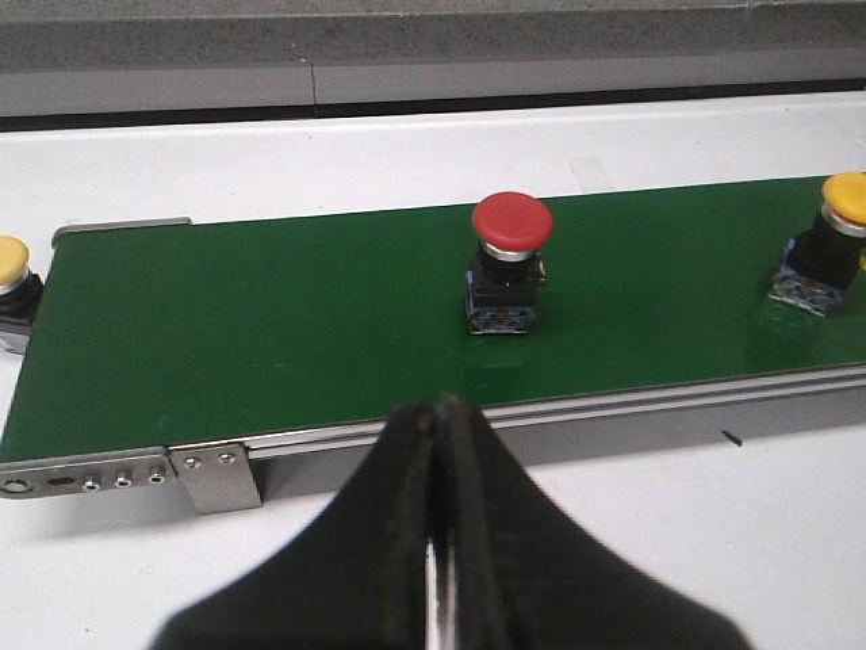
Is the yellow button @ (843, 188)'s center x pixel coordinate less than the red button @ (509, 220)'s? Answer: no
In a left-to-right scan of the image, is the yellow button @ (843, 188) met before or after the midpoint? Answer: after
